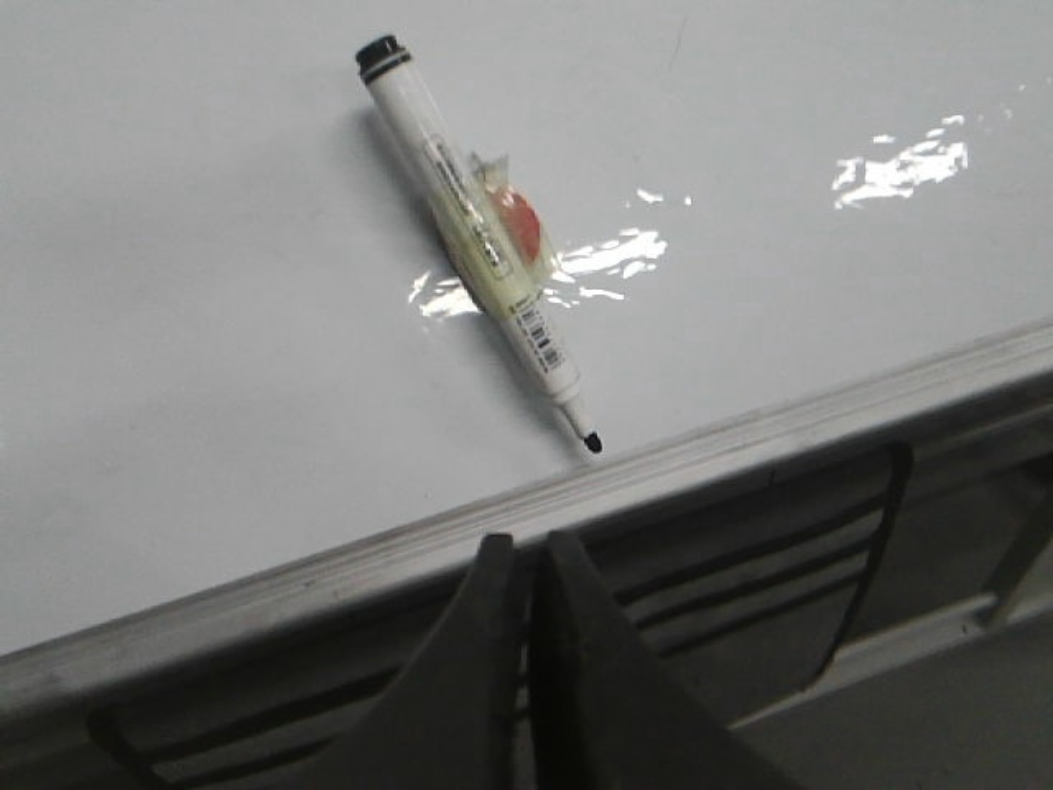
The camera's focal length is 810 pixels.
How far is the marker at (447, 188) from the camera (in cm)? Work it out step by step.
True size ≈ 13.6 cm
Edges: (368, 44), (593, 452)
Apparent size = sqrt((593 - 368)^2 + (452 - 44)^2) = 466 px
Distance from the camera = focal length * true size / apparent size = 810 * 13.6 / 466 = 23.6 cm
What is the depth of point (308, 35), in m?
0.240
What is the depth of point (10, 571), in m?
0.244
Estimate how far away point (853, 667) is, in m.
0.638
